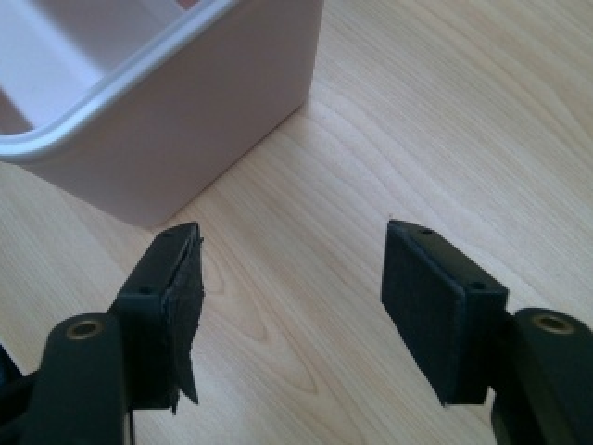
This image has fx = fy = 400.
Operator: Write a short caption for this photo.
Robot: Open gripper beside a pale plastic bin
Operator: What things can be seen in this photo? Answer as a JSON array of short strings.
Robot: ["plastic bin", "gripper fingers", "wood-grain surface"]
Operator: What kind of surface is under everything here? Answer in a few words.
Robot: A light wood-grain surface
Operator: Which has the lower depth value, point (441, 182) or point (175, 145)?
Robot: Point (175, 145)
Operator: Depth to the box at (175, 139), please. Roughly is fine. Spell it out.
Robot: One hundred sixty-nine millimetres
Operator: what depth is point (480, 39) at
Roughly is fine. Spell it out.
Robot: Two hundred seventy-two millimetres
